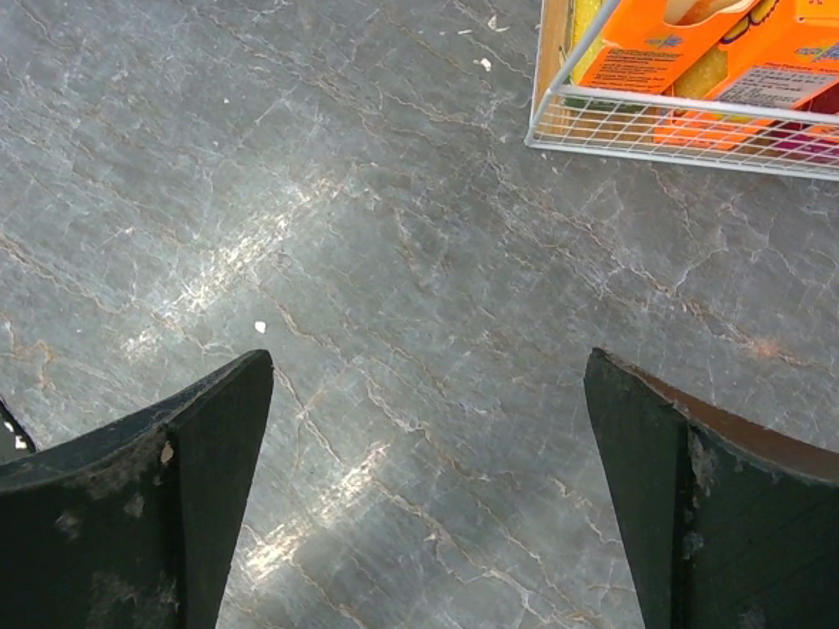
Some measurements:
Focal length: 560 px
Compared with the fingertips, the rack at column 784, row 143 sits off to the side by 18 centimeters to the right.
Along where the gripper points, the separation between its tips and the rack is 16 centimeters.
